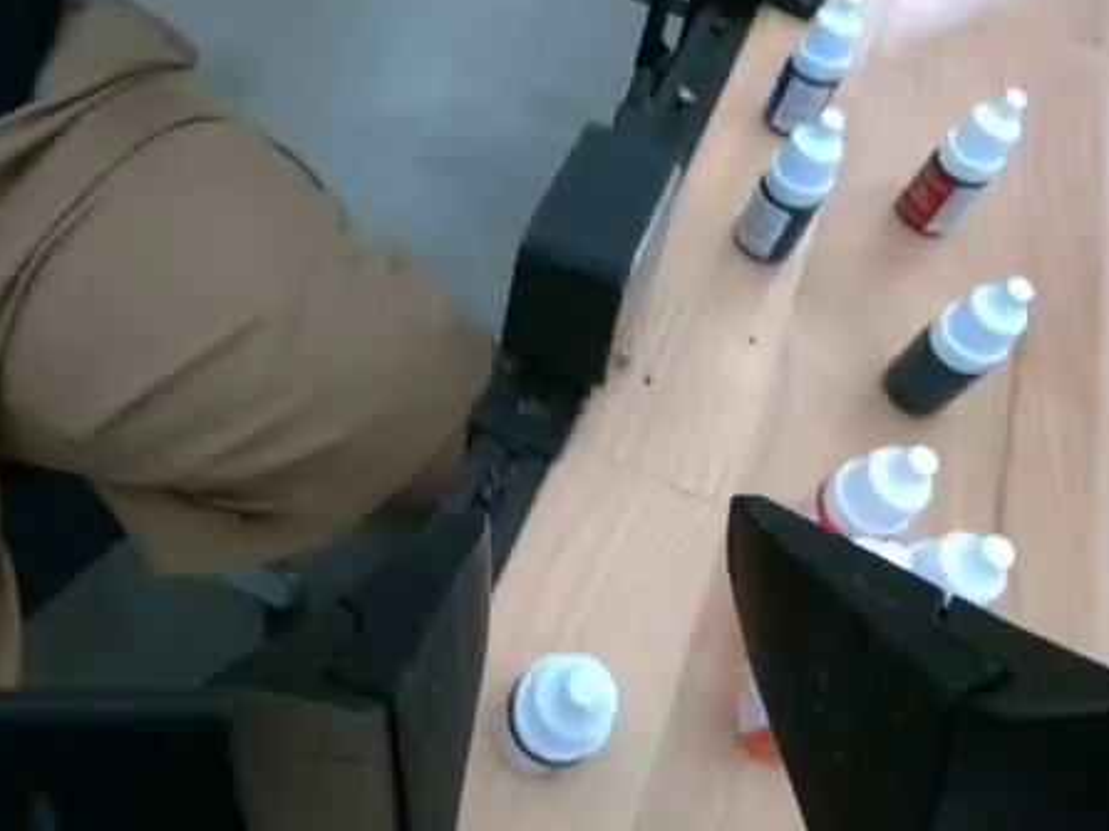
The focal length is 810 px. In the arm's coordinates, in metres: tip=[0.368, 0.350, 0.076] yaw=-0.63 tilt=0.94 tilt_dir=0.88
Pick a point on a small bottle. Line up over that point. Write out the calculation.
Small bottle: pixel (963, 164)
Spot straight below the gripper: (551, 664)
Error right in the picture ≈ 0.120 m
Error up in the picture ≈ 0.141 m
Picture right, in the arm's axes = (cos(yaw), sin(yaw)) = (cos(-0.63), sin(-0.63)) = (0.808, -0.589)
Picture up, in the arm's axes = (-sin(yaw), cos(yaw)) = (0.589, 0.808)
Move = error right × picture right + error up × picture up = 0.120 × (0.808, -0.589) + 0.141 × (0.589, 0.808) = (0.180, 0.043) m
New position = tip + move = (0.368, 0.350) + (0.180, 0.043) = (0.548, 0.393) m
Distance to move = √(0.180² + 0.043²) = 0.185 m
Already lined up (within 0.02 m)? 0.185 ≥ 0.02, so no
